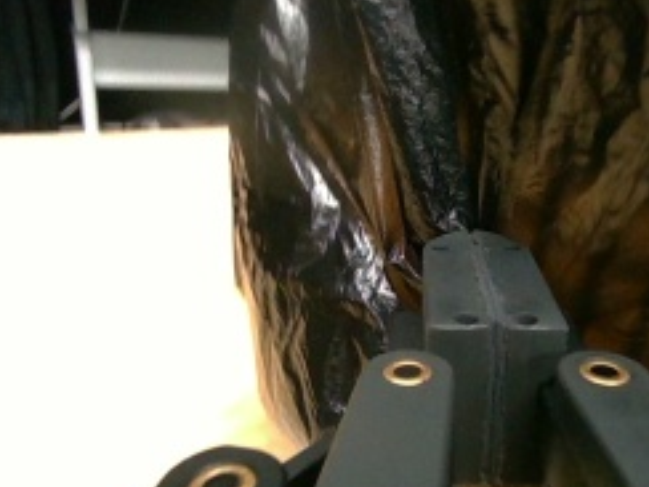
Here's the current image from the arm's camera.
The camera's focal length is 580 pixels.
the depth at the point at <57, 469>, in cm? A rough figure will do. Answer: That's 24 cm.
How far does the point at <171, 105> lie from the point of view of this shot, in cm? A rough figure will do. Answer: 213 cm or so.
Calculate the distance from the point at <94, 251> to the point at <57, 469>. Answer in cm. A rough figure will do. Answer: Best guess: 15 cm.
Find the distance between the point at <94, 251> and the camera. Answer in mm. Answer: The point at <94, 251> sits about 367 mm away.
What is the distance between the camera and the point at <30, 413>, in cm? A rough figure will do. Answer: It's roughly 26 cm from the lens.
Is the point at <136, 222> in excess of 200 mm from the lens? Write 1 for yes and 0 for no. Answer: 1
